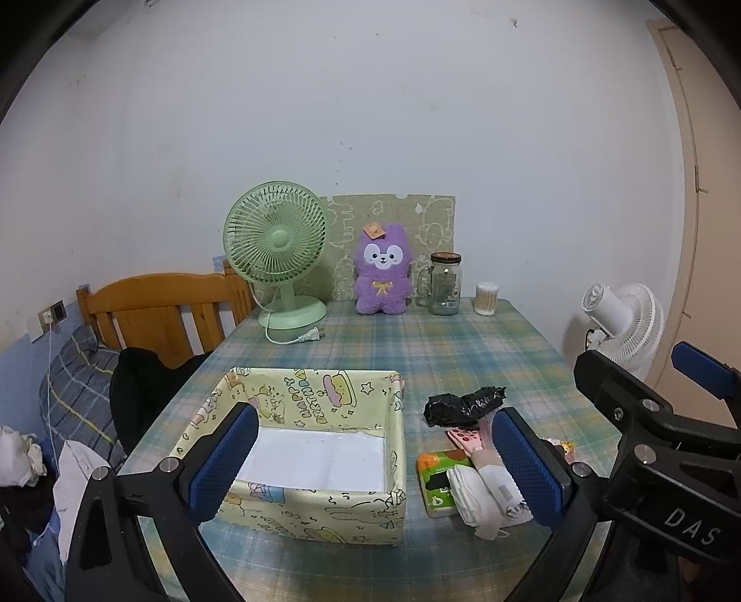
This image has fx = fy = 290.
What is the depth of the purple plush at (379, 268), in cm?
69.2
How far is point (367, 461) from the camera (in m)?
0.288
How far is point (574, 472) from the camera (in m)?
0.060
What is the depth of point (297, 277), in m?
0.585
